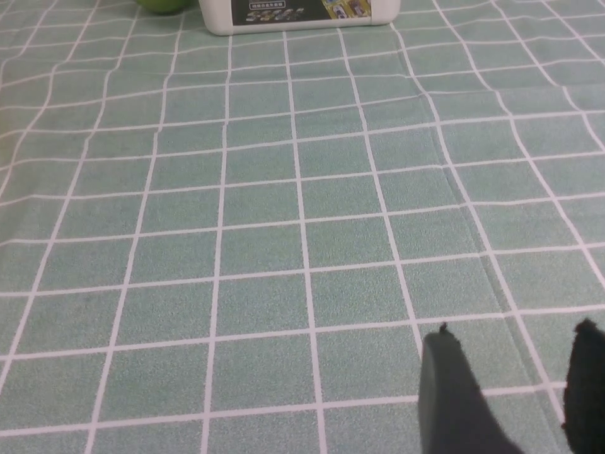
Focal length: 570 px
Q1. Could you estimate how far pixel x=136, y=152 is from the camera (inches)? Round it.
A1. 15 in

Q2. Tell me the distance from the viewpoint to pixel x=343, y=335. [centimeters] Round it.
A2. 26 cm

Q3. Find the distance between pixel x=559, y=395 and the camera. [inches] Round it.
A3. 9 in

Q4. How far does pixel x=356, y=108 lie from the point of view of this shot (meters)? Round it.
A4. 0.41 m

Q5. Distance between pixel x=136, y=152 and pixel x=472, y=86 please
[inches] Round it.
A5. 10 in

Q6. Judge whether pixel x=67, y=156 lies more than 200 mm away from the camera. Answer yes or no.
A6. Yes

